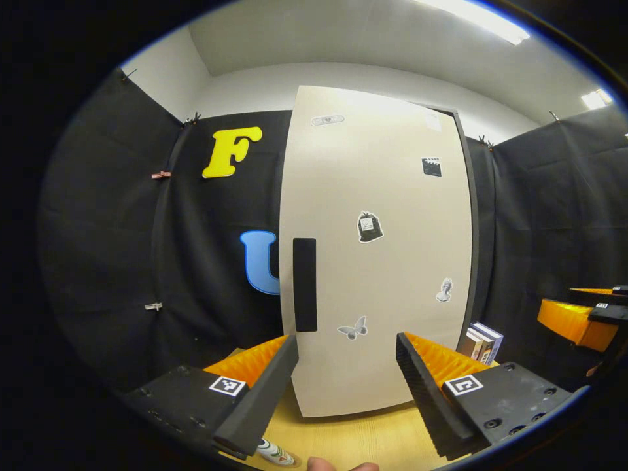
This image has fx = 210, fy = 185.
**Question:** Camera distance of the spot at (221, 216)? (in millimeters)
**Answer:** 867mm

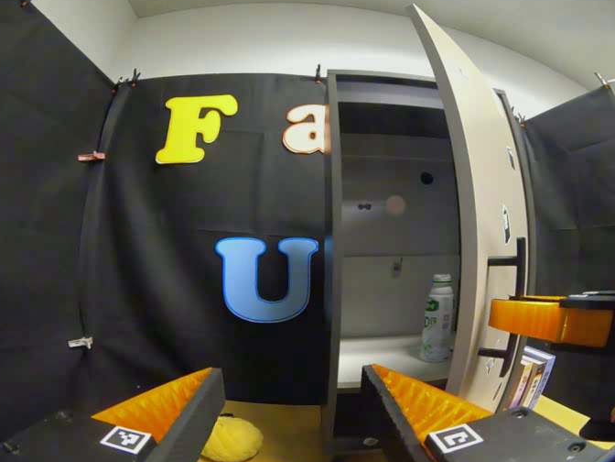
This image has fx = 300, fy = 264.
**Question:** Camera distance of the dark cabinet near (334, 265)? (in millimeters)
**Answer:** 442mm

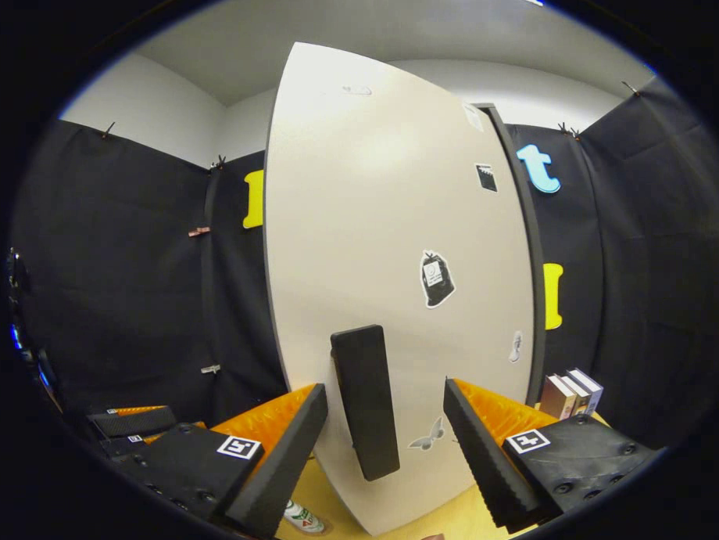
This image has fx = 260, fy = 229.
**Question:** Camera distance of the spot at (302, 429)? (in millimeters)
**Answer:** 93mm

